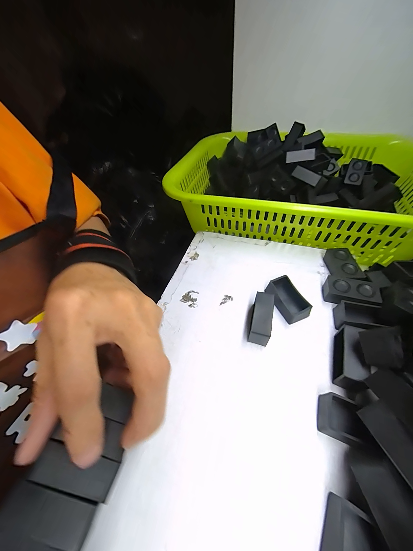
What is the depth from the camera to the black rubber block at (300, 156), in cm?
28.5
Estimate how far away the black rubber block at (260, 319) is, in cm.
17.1
